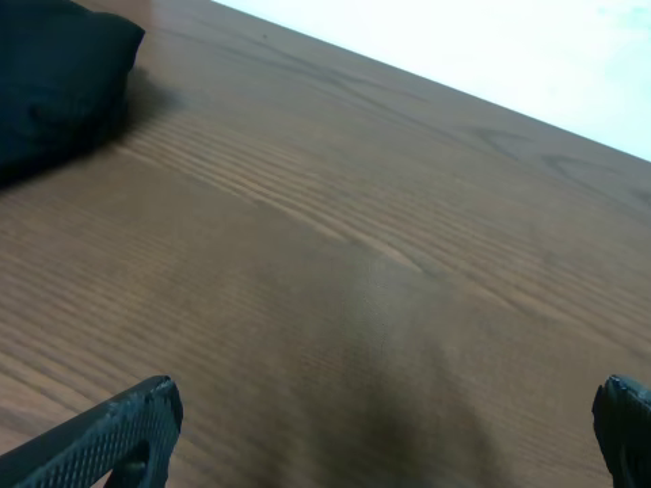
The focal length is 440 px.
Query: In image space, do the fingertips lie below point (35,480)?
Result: No.
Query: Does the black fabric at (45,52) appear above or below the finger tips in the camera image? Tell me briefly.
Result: The black fabric at (45,52) appears above the finger tips in the camera image.
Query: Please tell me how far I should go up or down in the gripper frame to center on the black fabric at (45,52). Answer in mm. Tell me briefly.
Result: Go 60 mm up.
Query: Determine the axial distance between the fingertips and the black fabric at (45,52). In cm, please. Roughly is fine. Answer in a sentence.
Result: Along the gripper's pointing direction, the black fabric at (45,52) lies ahead of the fingertips by 25 cm.
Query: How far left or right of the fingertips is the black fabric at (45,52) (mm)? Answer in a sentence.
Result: Laterally, the black fabric at (45,52) lies away from the gripper tips by 234 mm to the left.
